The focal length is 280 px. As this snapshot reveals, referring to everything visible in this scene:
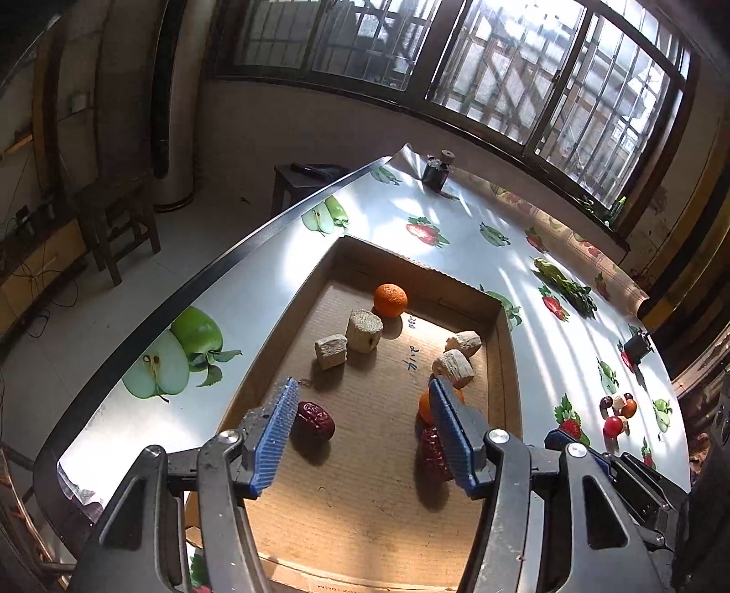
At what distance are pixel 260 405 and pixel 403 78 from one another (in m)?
1.551

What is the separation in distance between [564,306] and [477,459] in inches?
19.76

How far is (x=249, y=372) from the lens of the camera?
16.6 centimetres

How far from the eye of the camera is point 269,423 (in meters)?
0.083

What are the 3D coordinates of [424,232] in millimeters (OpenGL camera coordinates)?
(98, 121, -438)

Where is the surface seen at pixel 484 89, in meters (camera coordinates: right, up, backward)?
(0.589, 1.070, -0.969)

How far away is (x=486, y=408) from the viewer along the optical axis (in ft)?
0.787

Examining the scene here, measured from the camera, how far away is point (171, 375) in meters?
0.168

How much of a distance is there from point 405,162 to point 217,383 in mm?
626

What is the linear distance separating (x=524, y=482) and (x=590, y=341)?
19.53 inches

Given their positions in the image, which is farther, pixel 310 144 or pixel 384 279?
pixel 310 144

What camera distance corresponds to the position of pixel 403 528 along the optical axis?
0.491 ft

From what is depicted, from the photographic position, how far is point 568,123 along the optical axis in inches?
34.27

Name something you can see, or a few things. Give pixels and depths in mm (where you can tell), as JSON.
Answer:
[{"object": "orange", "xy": [425, 407]}, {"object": "shallow cardboard tray", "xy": [424, 278], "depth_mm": 304}]

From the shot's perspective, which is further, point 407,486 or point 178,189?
point 178,189

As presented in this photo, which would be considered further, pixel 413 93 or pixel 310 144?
pixel 310 144

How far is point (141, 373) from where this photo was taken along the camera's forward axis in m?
0.152

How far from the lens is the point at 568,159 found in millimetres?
993
